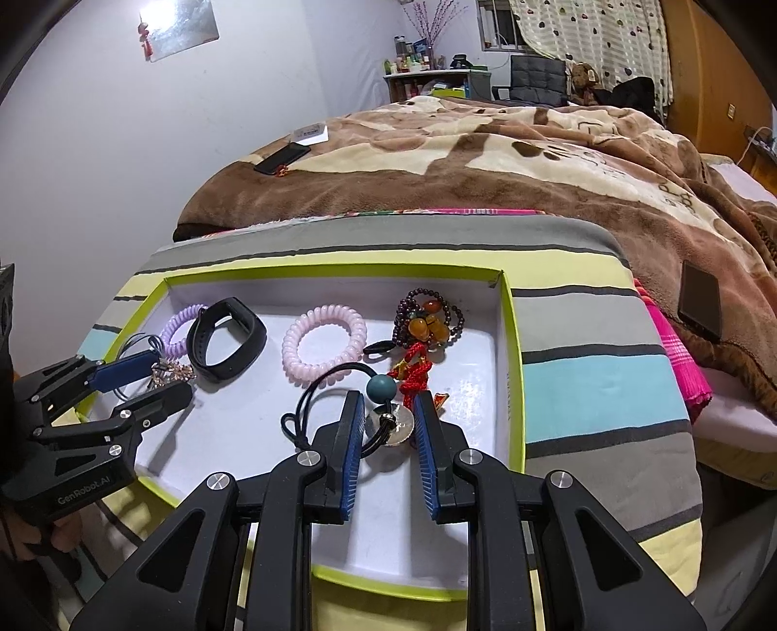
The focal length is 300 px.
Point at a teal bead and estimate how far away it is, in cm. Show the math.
Location: (379, 388)
Edges: (366, 389), (396, 389)
Span in pixels = 396 − 366 = 30 px
Physical span ≈ 1.3 cm
Depth = focal length × physical span / span in pixels = 300 × 1.3 / 30 = 13.0 cm
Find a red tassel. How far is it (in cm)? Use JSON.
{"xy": [416, 377], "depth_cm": 13.2}
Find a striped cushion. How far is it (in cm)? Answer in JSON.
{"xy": [597, 379], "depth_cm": 12.5}
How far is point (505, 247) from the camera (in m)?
0.211
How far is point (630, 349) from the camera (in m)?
0.131
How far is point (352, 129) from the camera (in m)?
0.783
